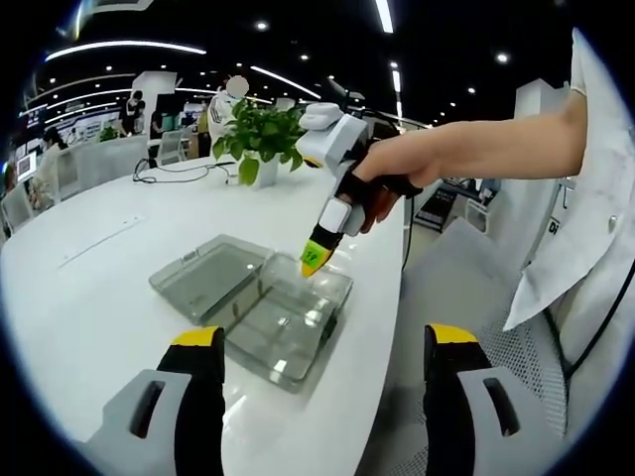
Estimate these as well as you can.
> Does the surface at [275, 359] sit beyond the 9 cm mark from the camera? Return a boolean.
true
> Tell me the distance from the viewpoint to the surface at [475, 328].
About 16.7 cm.
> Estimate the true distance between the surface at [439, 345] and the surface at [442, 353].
~0.7 cm
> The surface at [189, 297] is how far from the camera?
The depth is 20.7 cm.
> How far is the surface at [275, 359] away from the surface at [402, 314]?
That's roughly 20.8 cm.
